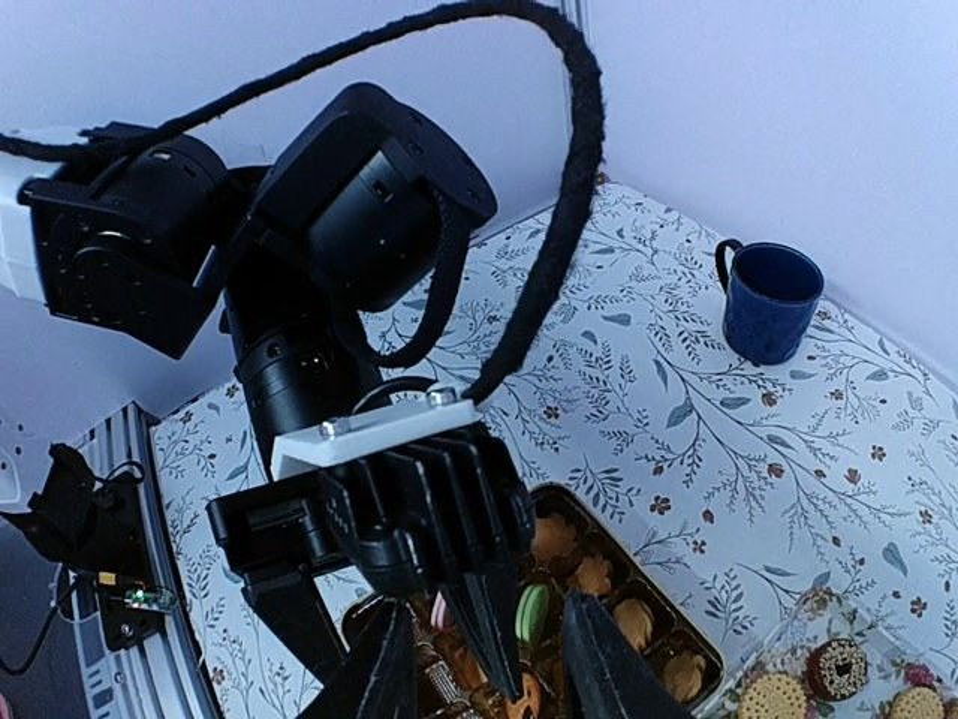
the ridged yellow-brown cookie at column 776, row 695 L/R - right
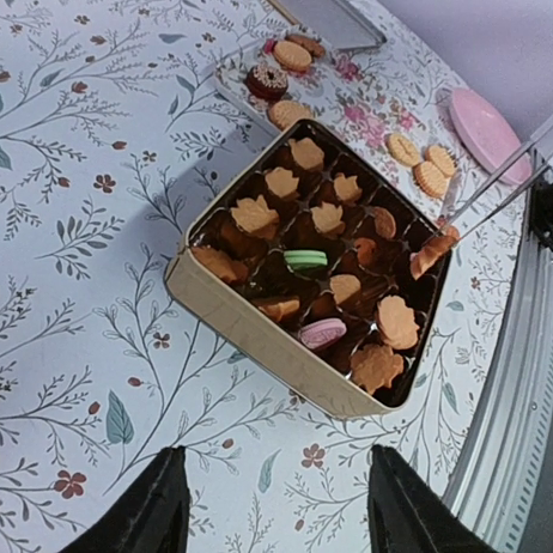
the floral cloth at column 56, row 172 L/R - left
